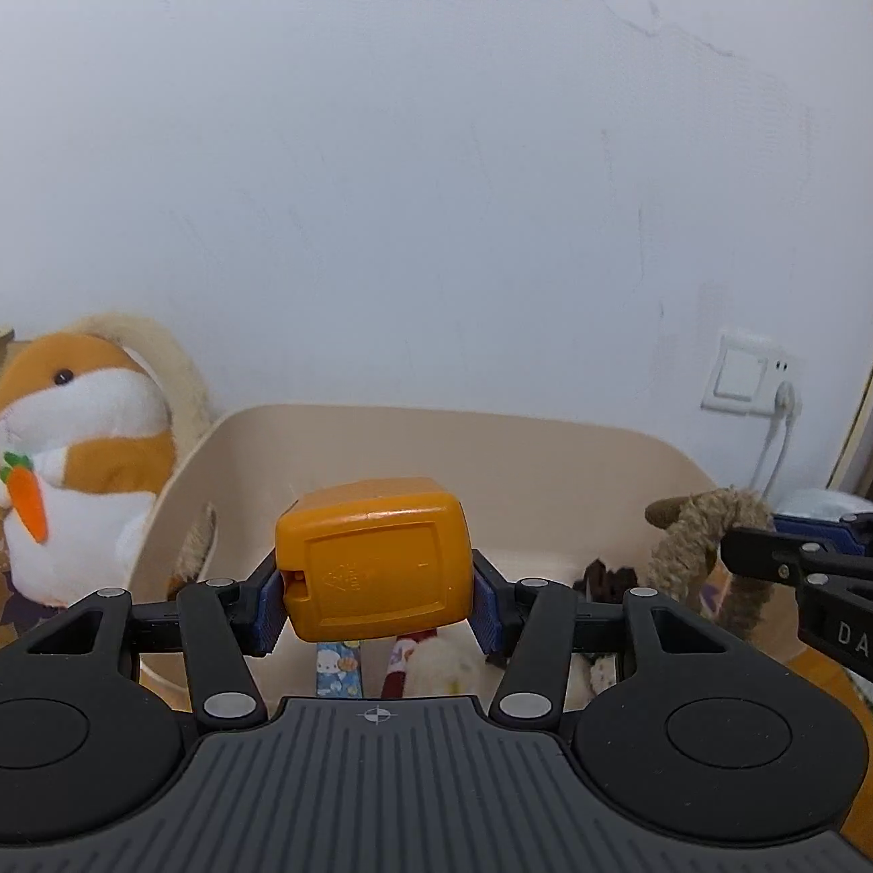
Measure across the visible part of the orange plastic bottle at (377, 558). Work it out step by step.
True span ≈ 4.8 cm
Edges: (282, 574), (470, 543)
Span in the image = √((470 − 282)² + (574 − 543)²) = 191 px
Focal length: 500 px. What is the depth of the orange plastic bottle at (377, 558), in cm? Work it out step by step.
Depth = focal length × true span ÷ span in the image = 500 × 4.8 ÷ 191 = 12.6 cm
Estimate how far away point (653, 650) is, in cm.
6.8
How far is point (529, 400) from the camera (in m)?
0.435
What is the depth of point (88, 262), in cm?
33.0
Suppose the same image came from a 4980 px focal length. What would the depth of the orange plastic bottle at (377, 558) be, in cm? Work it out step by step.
Depth = focal length × true span ÷ span in the image = 4980 × 4.8 ÷ 191 = 125.2 cm
